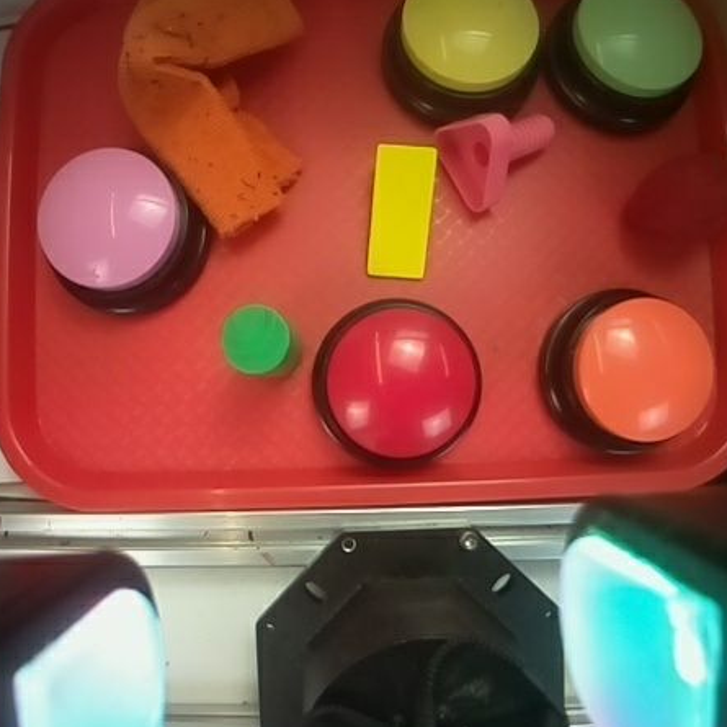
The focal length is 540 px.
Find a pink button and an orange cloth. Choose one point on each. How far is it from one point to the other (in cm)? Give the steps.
Pink button: at (108, 209), depth ~ 24.8 cm
Orange cloth: at (185, 35), depth ~ 24.5 cm
Offset across the image ~ 9.1 cm
Depth offset = 24.8 - 24.5 = 0.3 cm
Straight-line distance = sqrt(offset across the image**2 + depth offset**2) = sqrt(9.1**2 + 0.3**2) = 9.1 cm
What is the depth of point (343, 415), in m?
0.257
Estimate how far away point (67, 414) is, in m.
0.280
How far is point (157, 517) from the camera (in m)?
0.276
